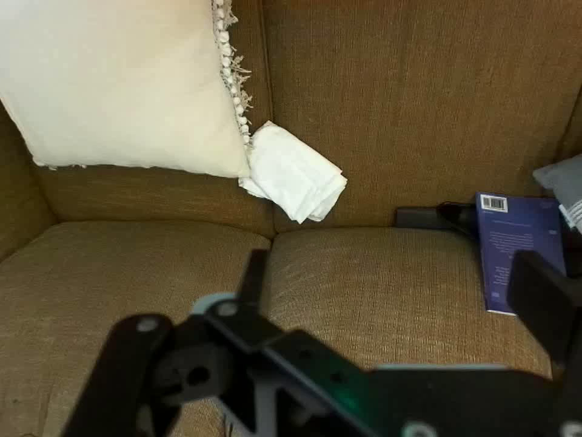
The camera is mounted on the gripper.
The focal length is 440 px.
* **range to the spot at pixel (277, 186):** 34.3 inches
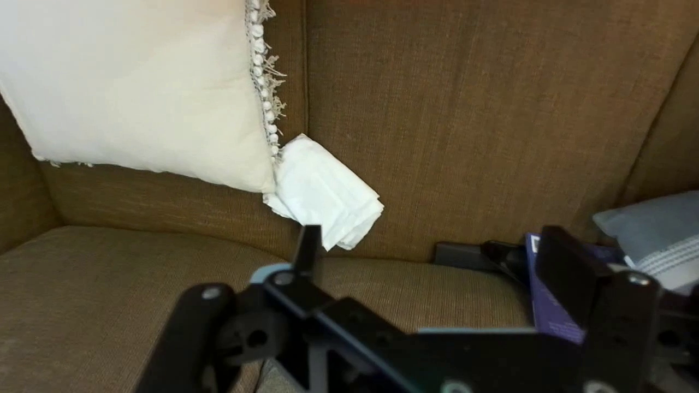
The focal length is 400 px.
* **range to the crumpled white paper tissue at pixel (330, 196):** 27.1 inches
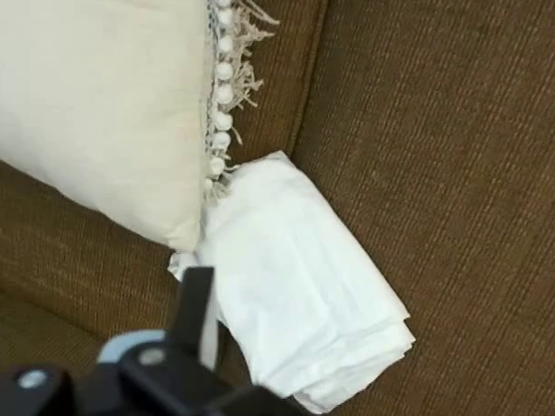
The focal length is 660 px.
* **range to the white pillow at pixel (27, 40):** 18.3 inches
